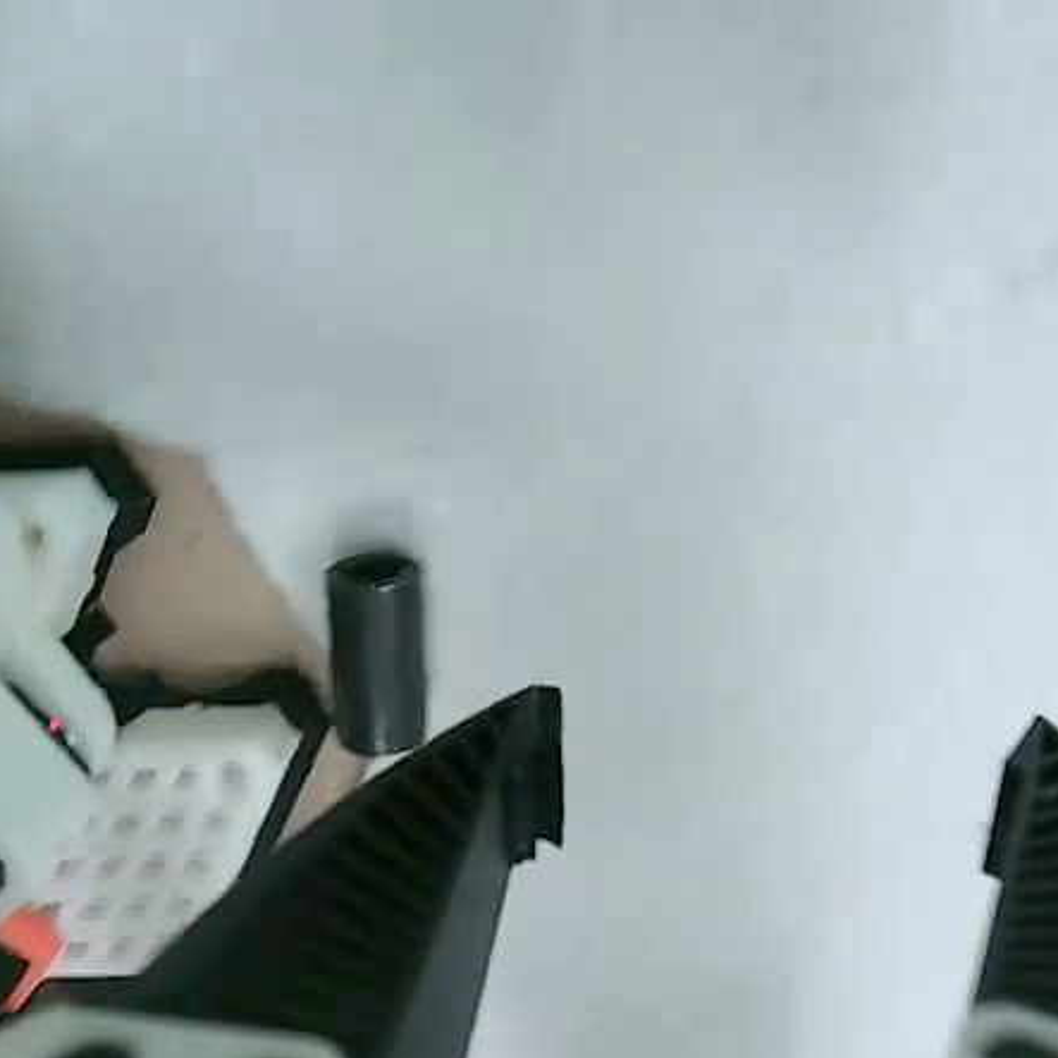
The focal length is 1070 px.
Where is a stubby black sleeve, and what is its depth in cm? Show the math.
Pixel: (373, 650)
Edge pixels: (373, 550), (380, 755)
Span in pixels = √((380 − 373)² + (755 − 550)²) = 205 px
Physical span ≈ 3.8 cm
Distance from the camera = focal length × physical span / span in pixels = 1070 × 3.8 / 205 = 19.8 cm
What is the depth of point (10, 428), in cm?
19.6
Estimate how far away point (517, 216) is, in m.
0.178
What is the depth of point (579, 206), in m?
0.176
